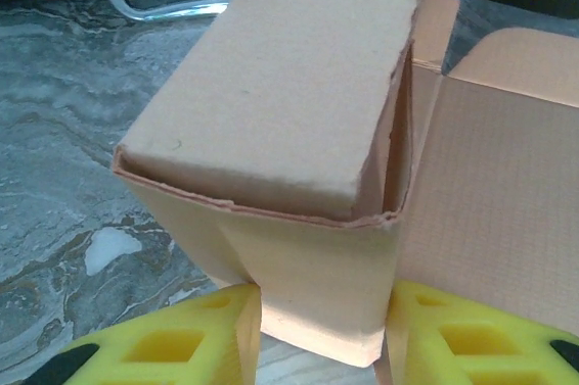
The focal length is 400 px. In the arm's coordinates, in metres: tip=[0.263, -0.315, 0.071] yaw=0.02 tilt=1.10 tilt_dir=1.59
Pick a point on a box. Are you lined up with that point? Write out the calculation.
Box: pixel (290, 80)
Spot straight below the gripper: (319, 303)
Offset right in the image ≈ -0.006 m
Offset up in the image ≈ 0.023 m
Image right, in the arm's axes = (cos(yaw), sin(yaw)) = (cos(0.02), sin(0.02)) = (1.000, 0.020)
Image up, in the arm's axes = (-sin(yaw), cos(yaw)) = (-0.020, 1.000)
Move = offset right · image right + offset up · image up = -0.006 · (1.000, 0.020) + 0.023 · (-0.020, 1.000) = (-0.006, 0.023) m
Goal = tip + move = (0.263, -0.315) + (-0.006, 0.023) = (0.257, -0.292) m
Length of the move = √((-0.006)² + 0.023²) = 0.024 m
Lined up (within 0.02 m)? 0.024 ≥ 0.02, so no
